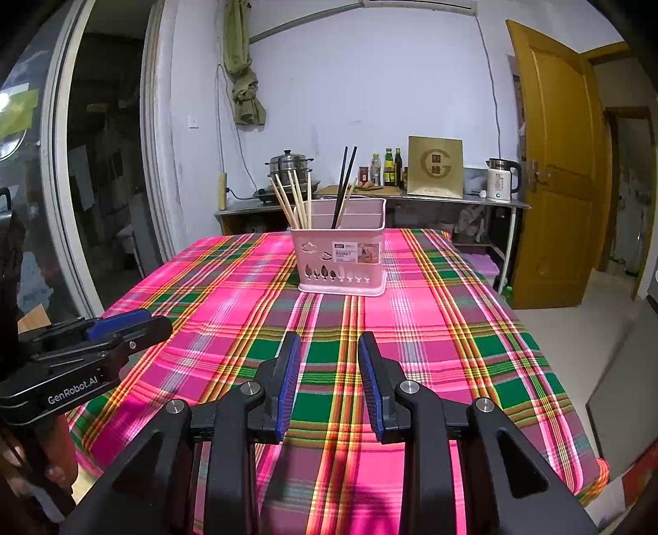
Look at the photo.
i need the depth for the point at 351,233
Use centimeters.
36.6 cm
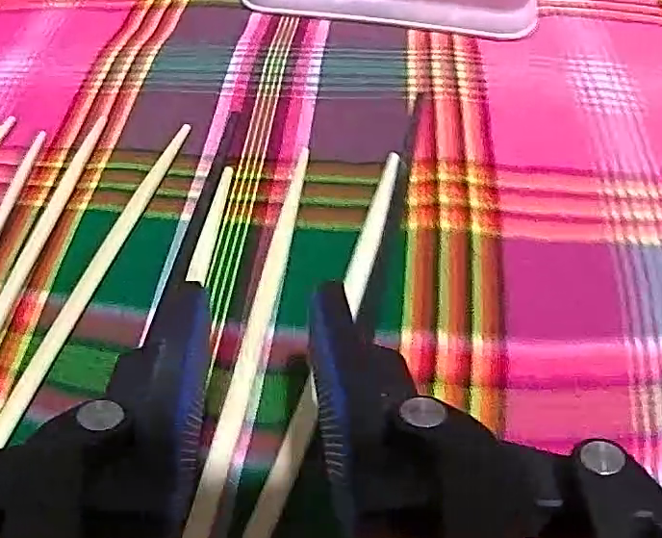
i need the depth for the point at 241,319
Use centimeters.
17.5 cm
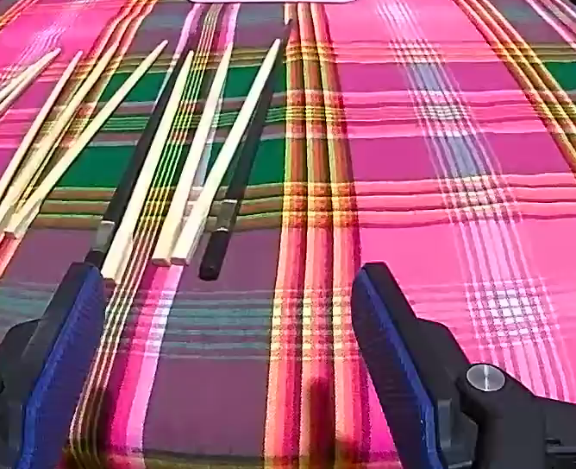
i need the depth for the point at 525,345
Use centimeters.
17.1 cm
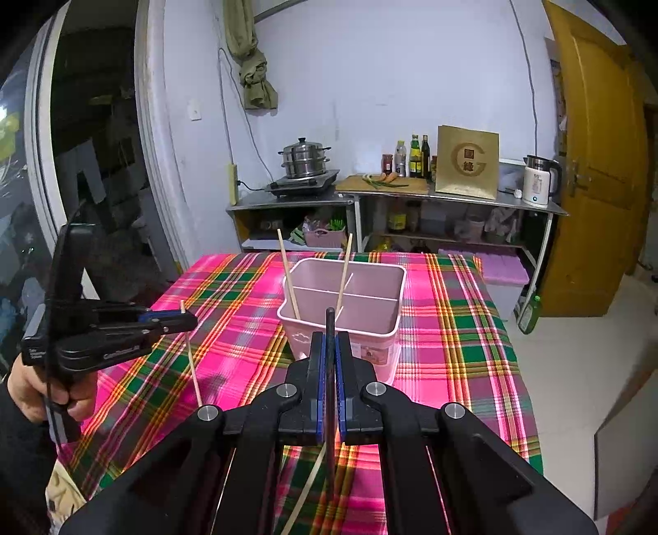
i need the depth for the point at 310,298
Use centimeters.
32.9 cm
